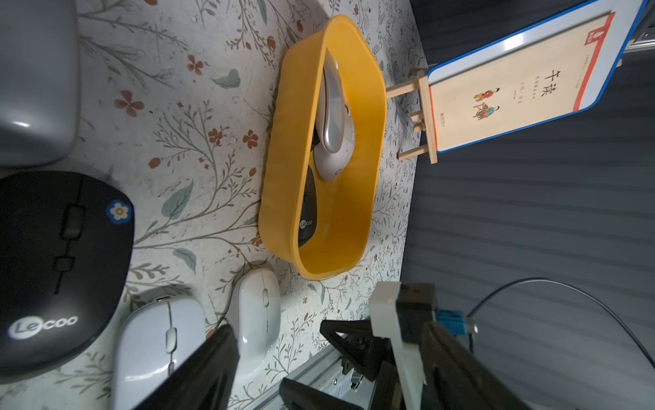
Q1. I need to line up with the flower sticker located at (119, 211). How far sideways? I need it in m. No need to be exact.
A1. 0.12 m left, approximately.

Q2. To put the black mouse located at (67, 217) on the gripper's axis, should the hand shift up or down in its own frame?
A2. Shift up.

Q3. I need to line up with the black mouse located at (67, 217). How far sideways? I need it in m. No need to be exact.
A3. 0.13 m left, approximately.

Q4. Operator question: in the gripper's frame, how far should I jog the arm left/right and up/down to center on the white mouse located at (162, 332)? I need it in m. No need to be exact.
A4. Go 0.11 m left and 0.05 m down.

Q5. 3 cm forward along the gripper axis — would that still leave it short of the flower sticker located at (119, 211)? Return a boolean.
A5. True

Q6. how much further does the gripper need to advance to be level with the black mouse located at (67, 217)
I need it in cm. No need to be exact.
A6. Roughly 4 cm ahead of the tips.

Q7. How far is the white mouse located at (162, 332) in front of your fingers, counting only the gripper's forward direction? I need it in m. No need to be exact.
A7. Something like 0.04 m.

